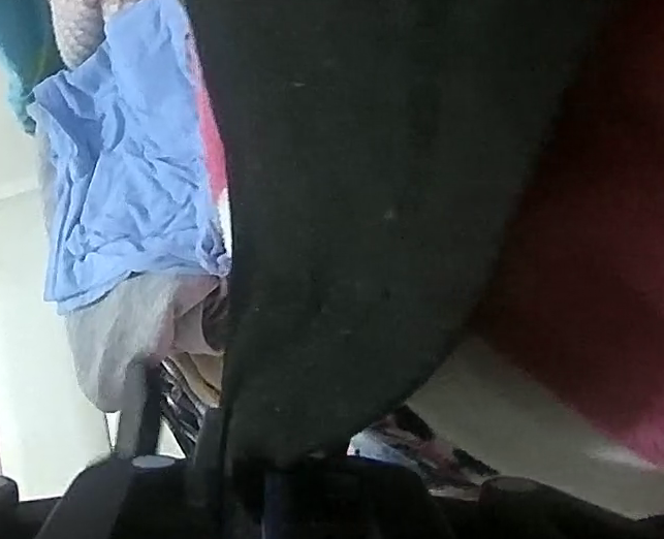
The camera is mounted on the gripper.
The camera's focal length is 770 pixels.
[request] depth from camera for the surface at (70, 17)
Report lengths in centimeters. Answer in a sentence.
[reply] The surface at (70, 17) sits 63.6 centimeters from the camera.
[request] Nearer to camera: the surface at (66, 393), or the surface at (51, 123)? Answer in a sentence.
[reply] Between the surface at (66, 393) and the surface at (51, 123), the one closer to the camera is the surface at (51, 123).
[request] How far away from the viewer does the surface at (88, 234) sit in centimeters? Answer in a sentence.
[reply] The depth of the surface at (88, 234) is 69.7 centimeters.
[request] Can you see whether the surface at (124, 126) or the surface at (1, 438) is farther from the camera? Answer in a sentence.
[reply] Between the surface at (1, 438) and the surface at (124, 126), the one that lies farther from the camera is the surface at (1, 438).
